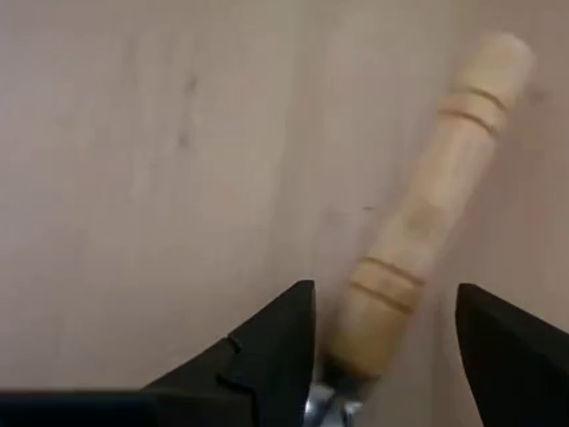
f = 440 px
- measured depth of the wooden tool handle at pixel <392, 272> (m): 0.104
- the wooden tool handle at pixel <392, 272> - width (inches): 0.6
